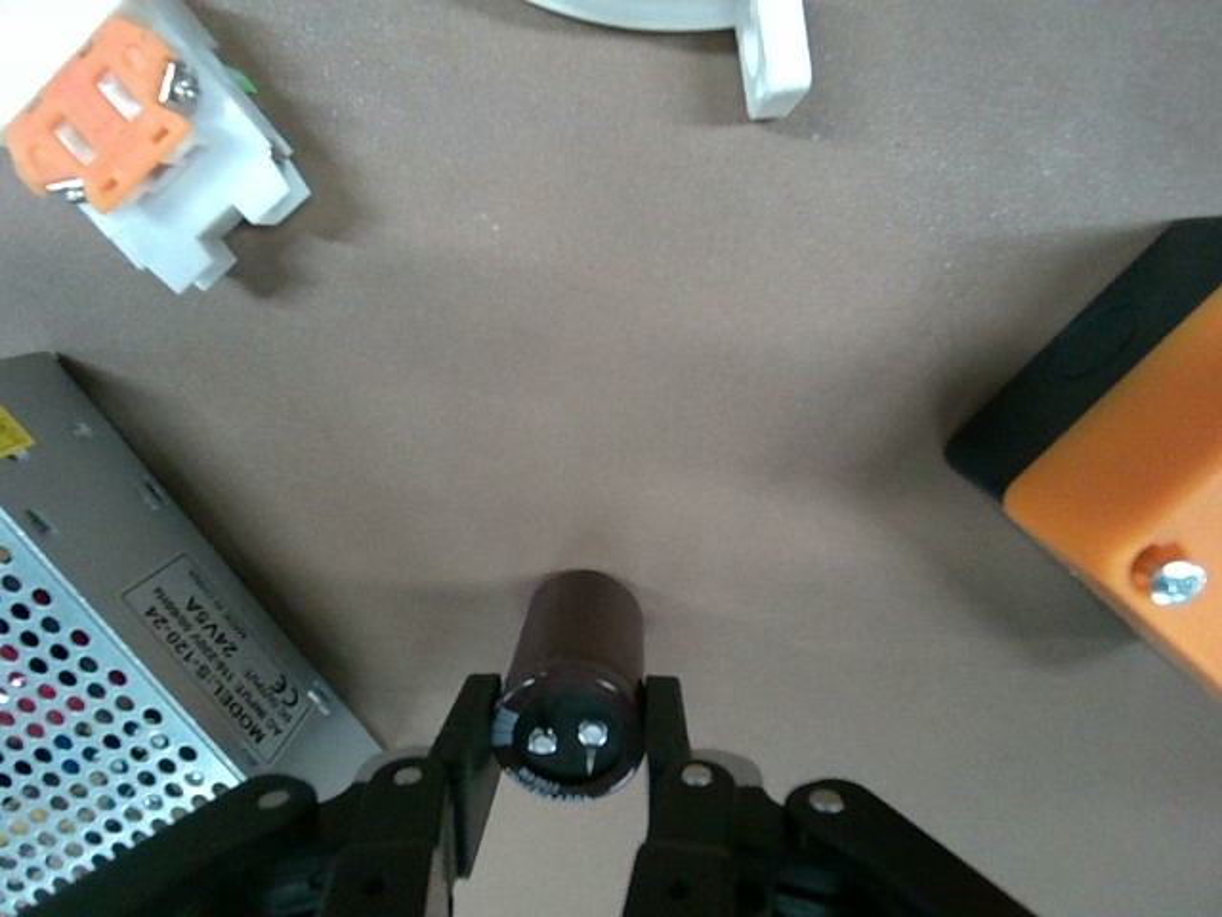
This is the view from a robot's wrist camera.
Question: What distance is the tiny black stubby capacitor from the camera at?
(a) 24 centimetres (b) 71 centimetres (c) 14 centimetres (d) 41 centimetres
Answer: (c) 14 centimetres

